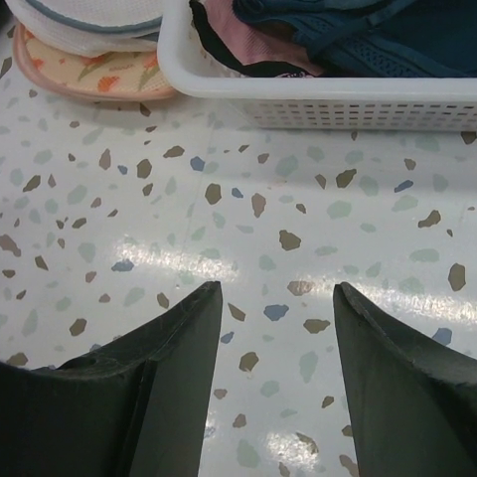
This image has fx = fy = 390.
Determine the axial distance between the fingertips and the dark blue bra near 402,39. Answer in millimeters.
183
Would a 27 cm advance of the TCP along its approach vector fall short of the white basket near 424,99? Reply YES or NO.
NO.
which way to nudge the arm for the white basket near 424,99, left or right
right
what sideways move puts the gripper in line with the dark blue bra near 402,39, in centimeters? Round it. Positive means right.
8
